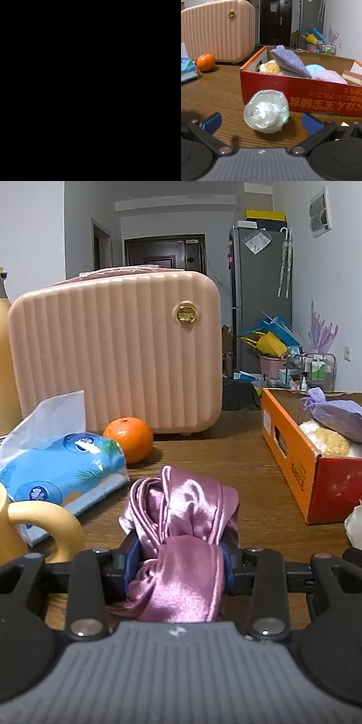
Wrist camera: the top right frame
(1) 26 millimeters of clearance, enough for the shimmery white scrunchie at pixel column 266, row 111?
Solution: no
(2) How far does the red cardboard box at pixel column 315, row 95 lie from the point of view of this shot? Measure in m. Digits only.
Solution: 0.196
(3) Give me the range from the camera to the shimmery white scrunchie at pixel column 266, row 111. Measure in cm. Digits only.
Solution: 15.3
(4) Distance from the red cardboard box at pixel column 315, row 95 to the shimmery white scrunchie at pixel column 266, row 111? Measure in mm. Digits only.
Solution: 96
